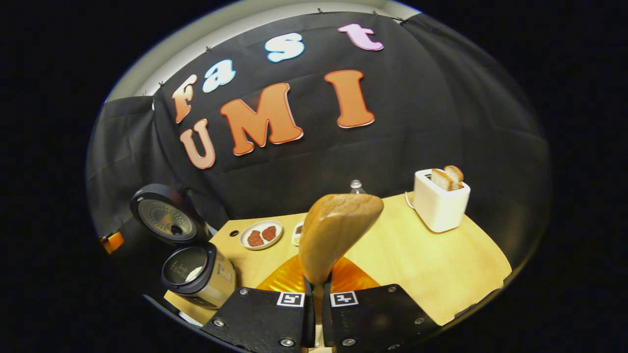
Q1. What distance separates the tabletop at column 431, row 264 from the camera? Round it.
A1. About 0.26 metres from the camera.

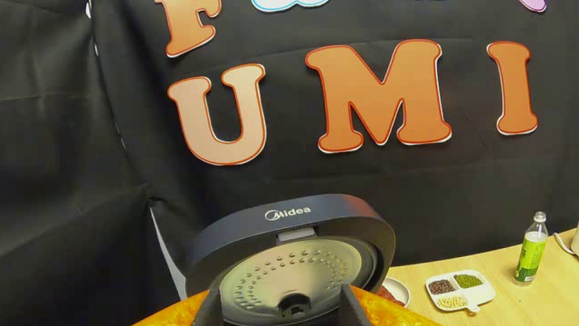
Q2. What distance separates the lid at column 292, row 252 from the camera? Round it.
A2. About 0.27 metres from the camera.

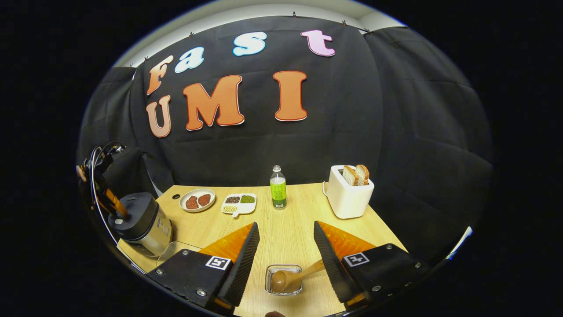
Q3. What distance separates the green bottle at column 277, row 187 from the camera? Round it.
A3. About 0.52 metres from the camera.

